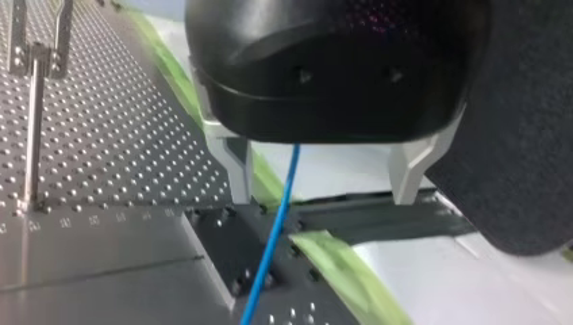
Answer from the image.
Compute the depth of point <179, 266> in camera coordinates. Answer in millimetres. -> 310 mm.
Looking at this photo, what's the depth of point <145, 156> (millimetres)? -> 416 mm.
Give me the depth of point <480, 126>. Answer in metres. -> 0.547 m.
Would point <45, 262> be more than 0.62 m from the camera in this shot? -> Nope.
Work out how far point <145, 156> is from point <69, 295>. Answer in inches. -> 7.2 in.
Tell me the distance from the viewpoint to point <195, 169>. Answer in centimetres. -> 42.7 cm.
